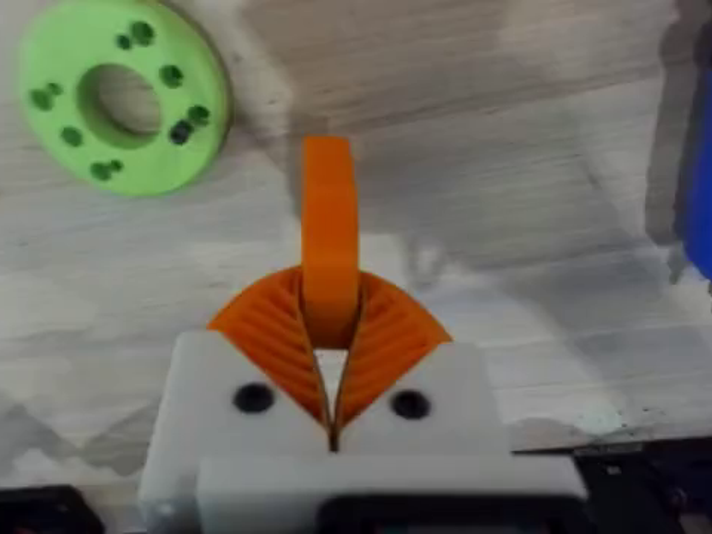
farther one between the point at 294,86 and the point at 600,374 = point at 600,374
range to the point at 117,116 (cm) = 24.9
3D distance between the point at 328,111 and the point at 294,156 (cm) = 2.7
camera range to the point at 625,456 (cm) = 37.2
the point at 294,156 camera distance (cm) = 26.3
